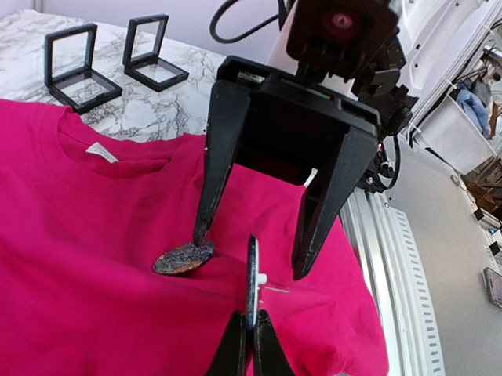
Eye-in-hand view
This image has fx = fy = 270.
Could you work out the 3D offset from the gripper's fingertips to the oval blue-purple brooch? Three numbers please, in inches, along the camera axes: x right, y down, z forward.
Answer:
(-1.6, -0.2, 2.8)
